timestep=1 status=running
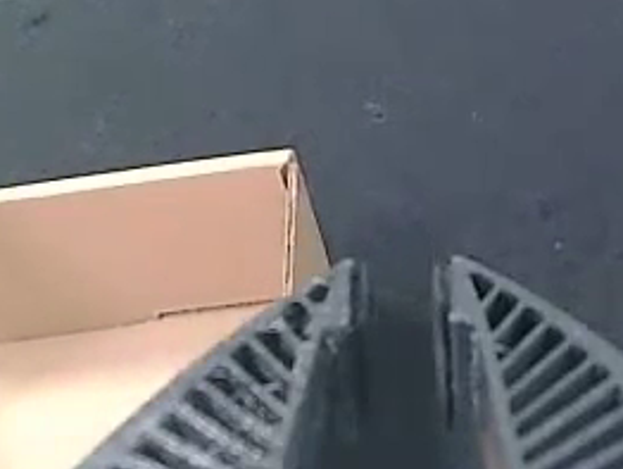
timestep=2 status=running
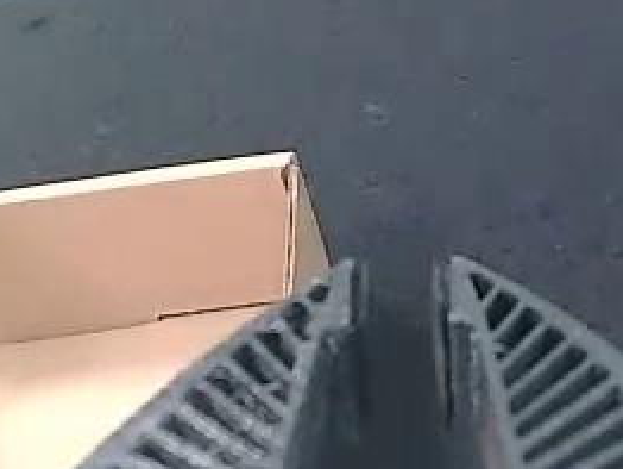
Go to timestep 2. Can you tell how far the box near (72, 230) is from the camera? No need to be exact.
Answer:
Approximately 29 cm.
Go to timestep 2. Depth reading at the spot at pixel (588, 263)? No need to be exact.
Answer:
Approximately 28 cm.
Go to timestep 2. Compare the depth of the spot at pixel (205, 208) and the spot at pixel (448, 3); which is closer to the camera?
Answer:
The spot at pixel (205, 208).
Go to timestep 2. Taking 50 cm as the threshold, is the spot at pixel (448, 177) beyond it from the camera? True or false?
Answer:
False.
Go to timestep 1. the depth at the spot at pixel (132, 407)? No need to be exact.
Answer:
Approximately 29 cm.
